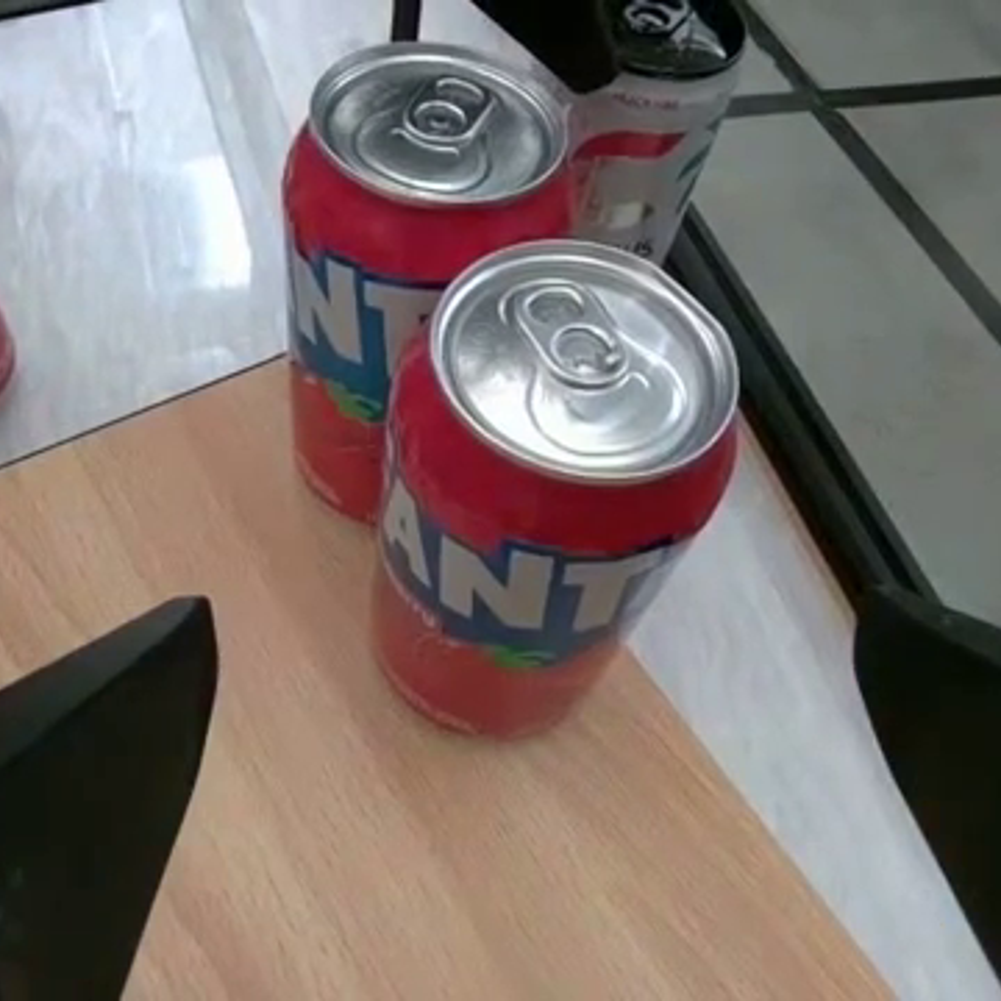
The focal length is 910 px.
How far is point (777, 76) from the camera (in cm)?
220.6
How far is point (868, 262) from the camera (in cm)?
182.9
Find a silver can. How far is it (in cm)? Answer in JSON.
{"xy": [646, 120], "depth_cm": 25.0}
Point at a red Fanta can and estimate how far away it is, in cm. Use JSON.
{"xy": [557, 468], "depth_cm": 14.7}
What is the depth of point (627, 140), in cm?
25.5
